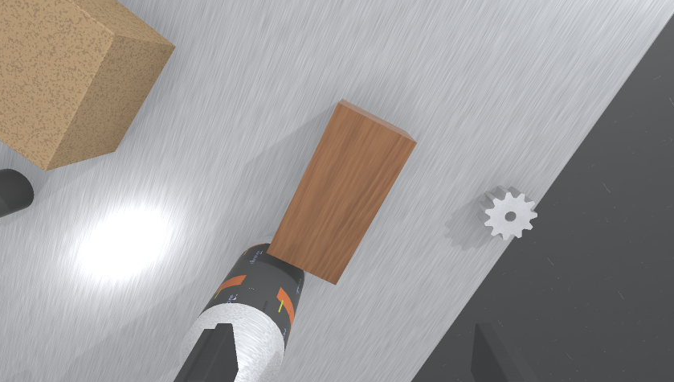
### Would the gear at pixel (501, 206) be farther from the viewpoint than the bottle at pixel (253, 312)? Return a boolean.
true

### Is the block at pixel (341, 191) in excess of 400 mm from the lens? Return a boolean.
false

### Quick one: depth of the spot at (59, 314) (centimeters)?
Roughly 36.1 cm.

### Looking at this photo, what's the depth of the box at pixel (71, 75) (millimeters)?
Estimated at 215 mm.

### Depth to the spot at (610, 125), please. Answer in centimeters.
I'd say 89.7 cm.

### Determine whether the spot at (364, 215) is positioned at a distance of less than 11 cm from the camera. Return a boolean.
false

